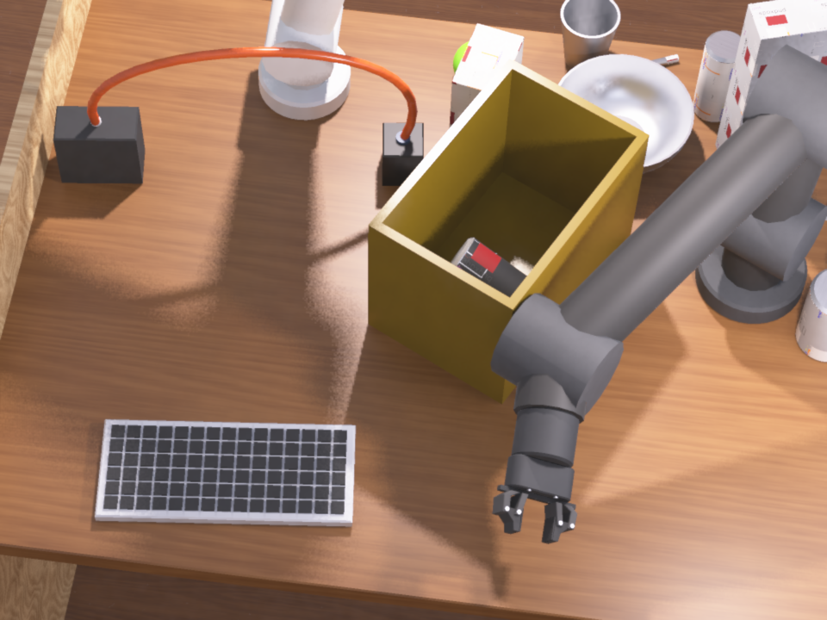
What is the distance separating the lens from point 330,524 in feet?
8.249

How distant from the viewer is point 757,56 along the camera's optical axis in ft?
8.457

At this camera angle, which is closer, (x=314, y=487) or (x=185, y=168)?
(x=314, y=487)

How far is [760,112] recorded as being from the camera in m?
2.440

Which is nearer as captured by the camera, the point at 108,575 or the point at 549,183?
the point at 549,183

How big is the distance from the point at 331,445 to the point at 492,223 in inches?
15.20

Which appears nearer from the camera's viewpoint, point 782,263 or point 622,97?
point 782,263

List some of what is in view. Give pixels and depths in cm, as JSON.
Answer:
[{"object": "cup", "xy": [587, 28], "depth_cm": 288.7}]

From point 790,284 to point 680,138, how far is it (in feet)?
0.839

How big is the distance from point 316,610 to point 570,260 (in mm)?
961

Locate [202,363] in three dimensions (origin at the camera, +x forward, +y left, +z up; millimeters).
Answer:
(2631, 259, -66)

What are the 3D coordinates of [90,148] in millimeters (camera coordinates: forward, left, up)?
(2703, 407, 204)

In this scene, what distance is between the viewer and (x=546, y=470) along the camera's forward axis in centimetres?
239.2

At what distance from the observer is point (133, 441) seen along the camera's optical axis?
2.554m

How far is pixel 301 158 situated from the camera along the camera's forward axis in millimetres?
2797

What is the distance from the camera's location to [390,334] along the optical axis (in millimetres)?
2651

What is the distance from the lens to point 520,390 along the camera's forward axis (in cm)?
241.8

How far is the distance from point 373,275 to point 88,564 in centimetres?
47.9
